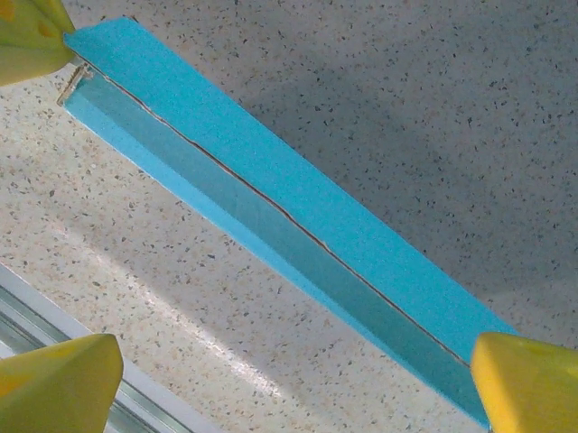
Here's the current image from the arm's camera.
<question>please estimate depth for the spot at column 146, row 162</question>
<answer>12 centimetres</answer>
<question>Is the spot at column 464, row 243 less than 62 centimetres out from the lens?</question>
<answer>yes</answer>
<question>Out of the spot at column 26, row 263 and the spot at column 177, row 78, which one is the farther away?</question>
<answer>the spot at column 26, row 263</answer>
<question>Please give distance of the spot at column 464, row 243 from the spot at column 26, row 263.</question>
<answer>32 centimetres</answer>
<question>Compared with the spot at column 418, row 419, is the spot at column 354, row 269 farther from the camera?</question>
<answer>no</answer>
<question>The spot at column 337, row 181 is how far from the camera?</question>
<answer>25 centimetres</answer>
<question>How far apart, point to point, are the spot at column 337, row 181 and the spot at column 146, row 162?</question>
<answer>16 centimetres</answer>
